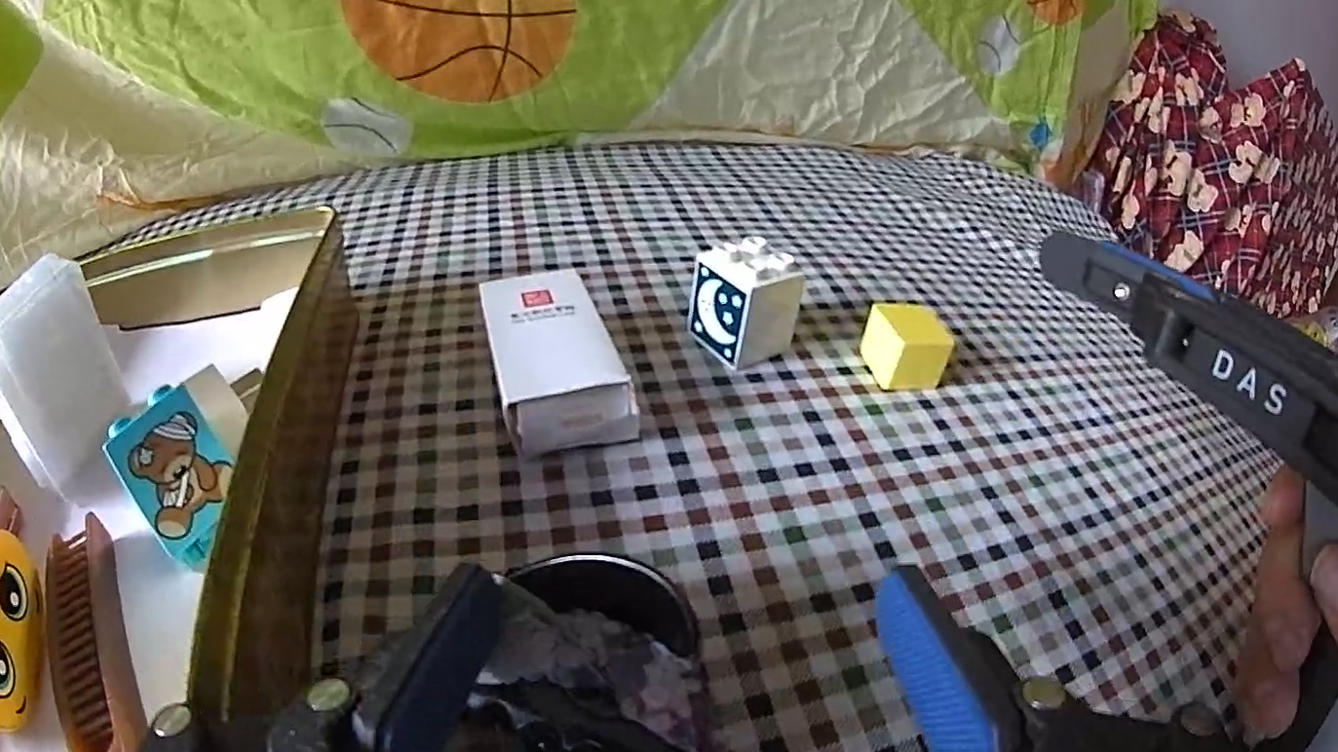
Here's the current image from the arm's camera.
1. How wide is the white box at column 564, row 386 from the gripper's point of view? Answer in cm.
3.9
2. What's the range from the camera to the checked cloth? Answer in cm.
19.5
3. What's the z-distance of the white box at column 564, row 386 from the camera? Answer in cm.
17.6
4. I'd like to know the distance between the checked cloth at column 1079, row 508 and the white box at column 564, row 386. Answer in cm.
19.7
